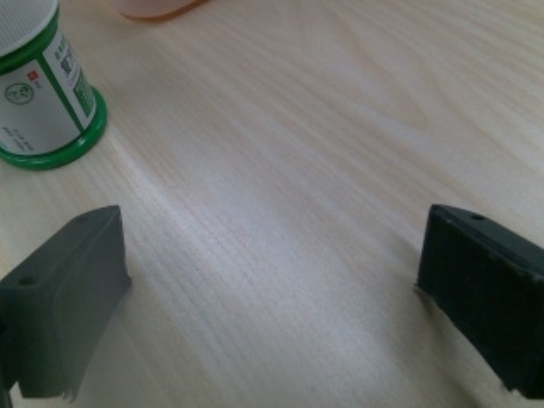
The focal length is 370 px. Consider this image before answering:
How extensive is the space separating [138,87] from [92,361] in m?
0.094

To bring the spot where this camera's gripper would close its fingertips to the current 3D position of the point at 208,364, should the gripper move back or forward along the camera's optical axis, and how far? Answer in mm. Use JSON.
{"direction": "back", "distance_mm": 22}

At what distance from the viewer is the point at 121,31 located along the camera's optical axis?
0.483 feet

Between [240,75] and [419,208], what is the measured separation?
79mm

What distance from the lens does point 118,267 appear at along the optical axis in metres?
0.080

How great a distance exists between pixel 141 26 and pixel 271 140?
3.11 inches

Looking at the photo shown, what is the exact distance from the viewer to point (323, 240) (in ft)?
0.360

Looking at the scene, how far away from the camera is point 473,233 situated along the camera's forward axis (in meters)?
0.076

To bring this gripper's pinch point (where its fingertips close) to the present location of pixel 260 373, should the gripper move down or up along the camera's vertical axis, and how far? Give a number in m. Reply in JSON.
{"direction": "down", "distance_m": 0.035}

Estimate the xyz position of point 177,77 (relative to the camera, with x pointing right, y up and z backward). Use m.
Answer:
(-0.036, 0.048, -0.137)

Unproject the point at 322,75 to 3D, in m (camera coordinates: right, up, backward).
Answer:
(0.019, 0.049, -0.142)

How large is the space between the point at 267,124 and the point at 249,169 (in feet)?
0.064

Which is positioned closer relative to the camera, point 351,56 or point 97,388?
point 97,388

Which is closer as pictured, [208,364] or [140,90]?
[208,364]

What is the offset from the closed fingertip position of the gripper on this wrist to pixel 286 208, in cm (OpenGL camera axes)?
(0.6, 0.5, -0.1)

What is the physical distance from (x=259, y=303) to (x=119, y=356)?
0.038m

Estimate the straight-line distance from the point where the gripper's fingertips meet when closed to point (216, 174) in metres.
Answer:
0.023

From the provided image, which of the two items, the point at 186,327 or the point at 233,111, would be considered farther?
the point at 233,111

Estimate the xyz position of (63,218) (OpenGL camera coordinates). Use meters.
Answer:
(-0.063, -0.004, -0.106)

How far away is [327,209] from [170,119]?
0.203 ft

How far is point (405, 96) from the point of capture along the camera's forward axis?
0.458 ft

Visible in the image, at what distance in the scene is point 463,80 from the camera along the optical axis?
145 millimetres

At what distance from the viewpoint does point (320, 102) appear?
135 mm

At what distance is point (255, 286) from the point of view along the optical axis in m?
0.101

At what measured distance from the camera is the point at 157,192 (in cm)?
11.3

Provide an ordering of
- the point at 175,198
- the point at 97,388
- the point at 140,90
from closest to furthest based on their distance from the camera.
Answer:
the point at 97,388 < the point at 175,198 < the point at 140,90

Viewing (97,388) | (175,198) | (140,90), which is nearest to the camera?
(97,388)
